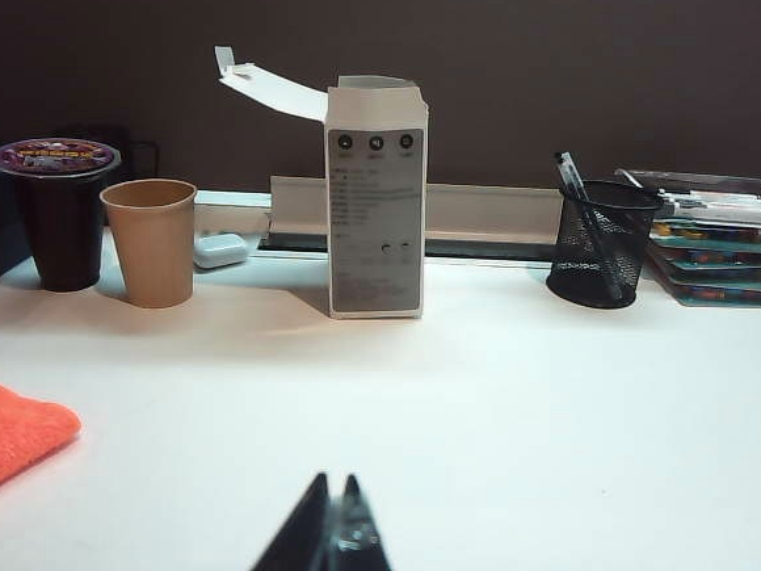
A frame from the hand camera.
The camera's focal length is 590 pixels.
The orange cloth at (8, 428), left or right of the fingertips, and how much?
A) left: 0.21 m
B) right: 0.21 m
A)
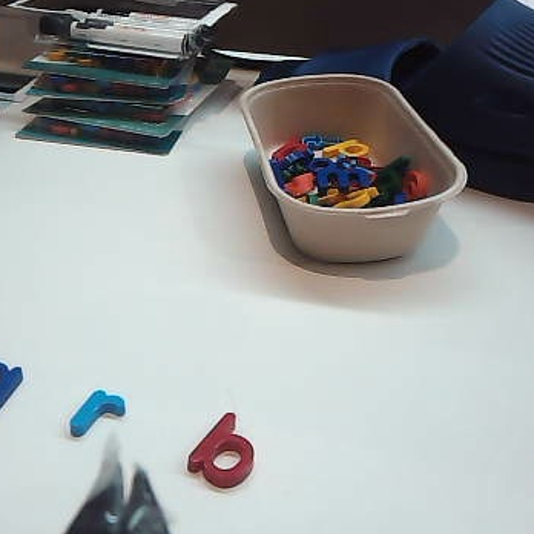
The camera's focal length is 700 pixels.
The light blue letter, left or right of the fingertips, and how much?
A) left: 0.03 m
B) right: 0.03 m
A)
